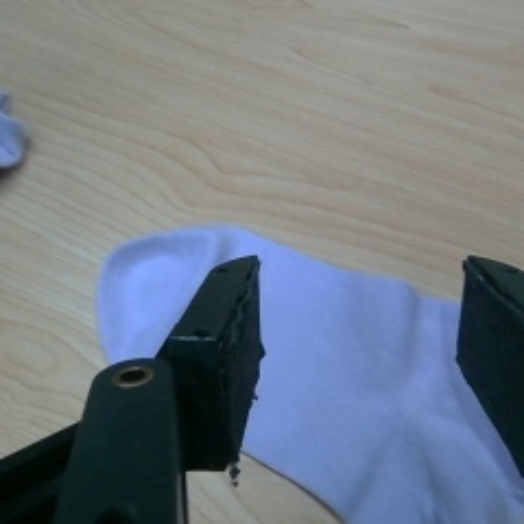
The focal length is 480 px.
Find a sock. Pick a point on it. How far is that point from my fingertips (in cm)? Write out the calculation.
Where the fingertips would meet: pixel (357, 289), depth ~ 11.2 cm
Sock: pixel (370, 429), depth ~ 16.1 cm
Forward = object depth - fingertip depth = 16.1 - 11.2 = 4.9 cm
Right of the fingertips ~ 0.8 cm
Down from the fingertips ~ 5.0 cm
Distance = sqrt(forward**2 + right**2 + down**2) = sqrt(4.9**2 + 0.8**2 + 5.0**2) = 7.0 cm
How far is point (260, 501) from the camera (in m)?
0.155
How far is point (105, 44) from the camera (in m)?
0.319
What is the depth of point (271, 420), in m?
0.168
